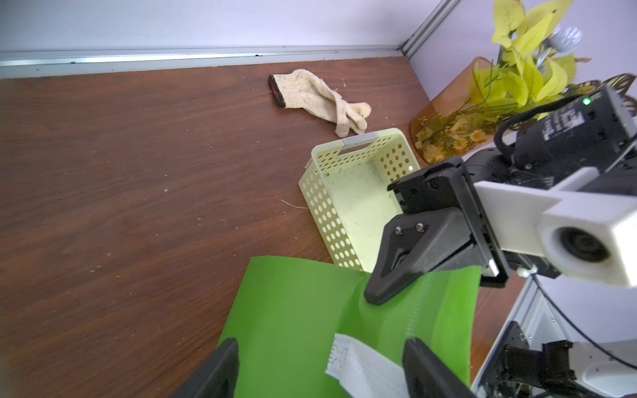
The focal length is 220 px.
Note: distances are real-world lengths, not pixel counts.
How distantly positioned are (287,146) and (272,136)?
30 millimetres

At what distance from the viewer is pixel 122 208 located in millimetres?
269

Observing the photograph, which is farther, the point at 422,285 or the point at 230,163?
the point at 230,163

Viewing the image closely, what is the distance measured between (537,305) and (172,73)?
98.2 cm

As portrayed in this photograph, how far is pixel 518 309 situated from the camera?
57.1 cm

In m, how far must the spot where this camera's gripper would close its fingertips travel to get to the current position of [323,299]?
0.08

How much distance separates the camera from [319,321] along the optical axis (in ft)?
0.56

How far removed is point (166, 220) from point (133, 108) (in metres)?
0.16

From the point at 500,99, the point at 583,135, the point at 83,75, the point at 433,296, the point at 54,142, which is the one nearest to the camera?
the point at 433,296

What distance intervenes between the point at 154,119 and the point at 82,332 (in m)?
0.25

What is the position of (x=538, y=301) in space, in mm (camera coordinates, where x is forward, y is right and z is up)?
(626, 622, -225)

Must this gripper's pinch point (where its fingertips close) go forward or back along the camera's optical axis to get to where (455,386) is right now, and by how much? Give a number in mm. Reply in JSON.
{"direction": "back", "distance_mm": 31}

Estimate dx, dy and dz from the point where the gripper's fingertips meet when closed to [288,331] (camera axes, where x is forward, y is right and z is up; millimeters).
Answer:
(84, -24, -36)

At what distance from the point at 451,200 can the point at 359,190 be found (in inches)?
11.44

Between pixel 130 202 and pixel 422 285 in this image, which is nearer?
pixel 422 285

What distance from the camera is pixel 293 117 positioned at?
42.0 centimetres

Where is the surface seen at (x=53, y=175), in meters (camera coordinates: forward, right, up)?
(0.250, -0.297, 0.043)

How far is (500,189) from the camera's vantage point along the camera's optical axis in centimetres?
14.1

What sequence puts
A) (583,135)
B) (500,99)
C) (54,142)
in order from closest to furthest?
(583,135) → (54,142) → (500,99)

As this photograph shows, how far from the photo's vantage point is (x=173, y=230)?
285 mm

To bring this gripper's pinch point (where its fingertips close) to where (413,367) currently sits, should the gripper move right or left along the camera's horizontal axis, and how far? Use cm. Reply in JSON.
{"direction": "right", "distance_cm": 3.3}

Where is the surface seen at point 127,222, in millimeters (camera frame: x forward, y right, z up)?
(267, -230, -8)

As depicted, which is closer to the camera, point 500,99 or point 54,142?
point 54,142

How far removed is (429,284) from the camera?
0.12m

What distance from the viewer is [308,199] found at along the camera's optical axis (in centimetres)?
37.3

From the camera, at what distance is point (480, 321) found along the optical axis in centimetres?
49.6
